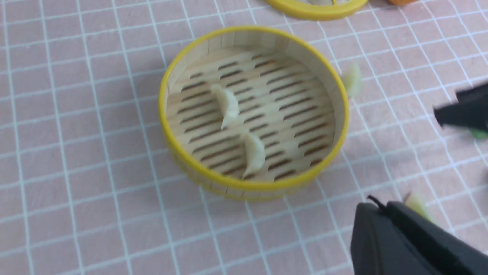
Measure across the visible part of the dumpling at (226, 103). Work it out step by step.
True span ≈ 4.6 cm
Endpoints: (221, 86), (231, 121)
Span in the image = √((231 − 221)² + (121 − 86)²) = 36 px
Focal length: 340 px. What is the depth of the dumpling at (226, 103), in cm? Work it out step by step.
Distance from the camera = focal length × true span ÷ span in the image = 340 × 4.6 ÷ 36 = 43.4 cm
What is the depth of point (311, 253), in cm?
39.9
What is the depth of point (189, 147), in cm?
39.6
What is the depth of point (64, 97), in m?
0.434
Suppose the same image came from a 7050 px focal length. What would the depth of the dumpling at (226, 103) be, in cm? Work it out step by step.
Distance from the camera = focal length × true span ÷ span in the image = 7050 × 4.6 ÷ 36 = 900.8 cm
